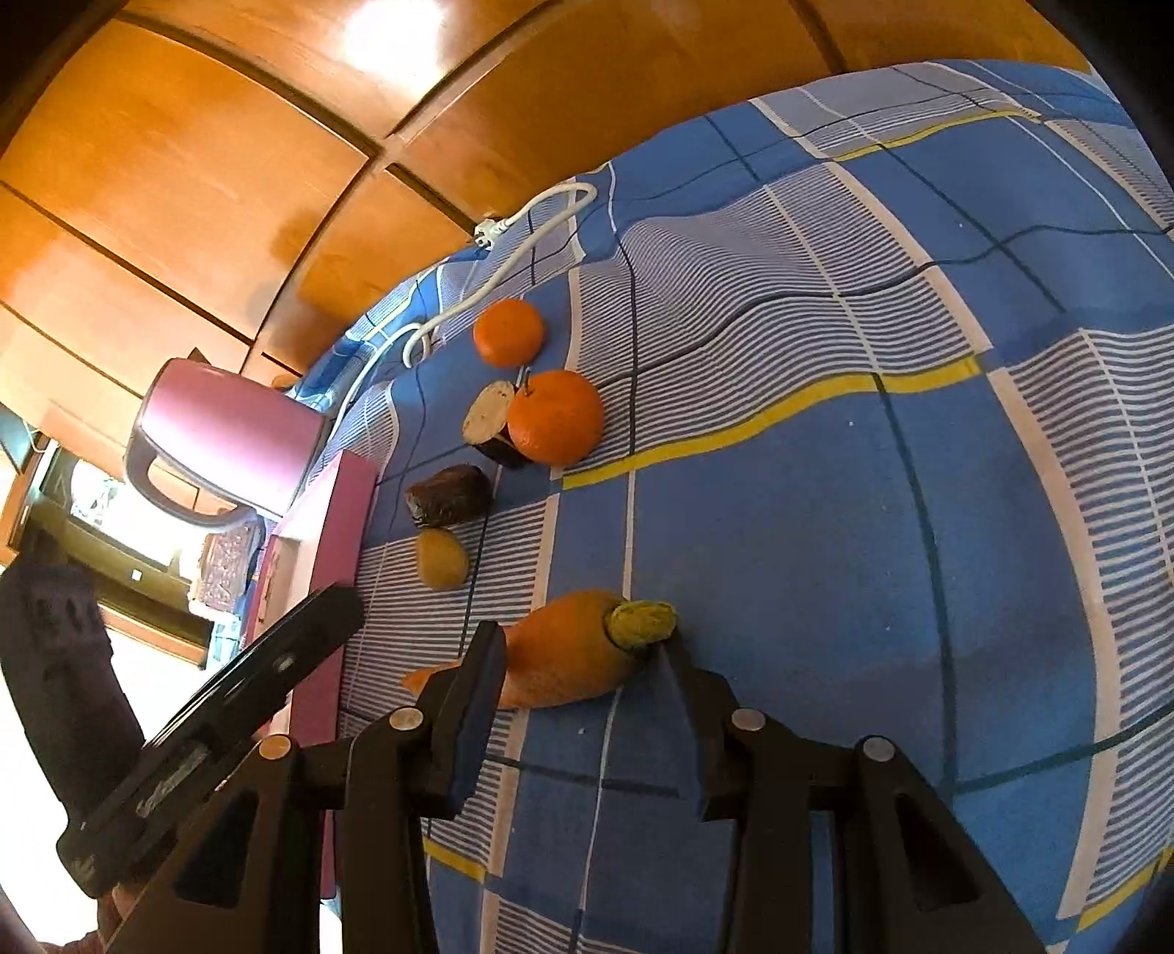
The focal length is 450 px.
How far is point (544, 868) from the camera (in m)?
0.106
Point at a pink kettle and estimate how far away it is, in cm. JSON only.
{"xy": [226, 432], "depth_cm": 36.8}
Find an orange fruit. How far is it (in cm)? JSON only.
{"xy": [507, 332], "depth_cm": 22.5}
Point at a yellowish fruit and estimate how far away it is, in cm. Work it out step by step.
Pixel: (442, 564)
Endpoints: (442, 528), (442, 590)
Apparent size = 590 - 528 = 62 px
True size ≈ 2.6 cm
Distance from the camera = focal length × true size / apparent size = 450 × 2.6 / 62 = 18.9 cm
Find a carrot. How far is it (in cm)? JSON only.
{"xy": [580, 643], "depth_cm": 11.2}
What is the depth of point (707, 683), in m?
0.089
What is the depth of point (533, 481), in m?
0.193
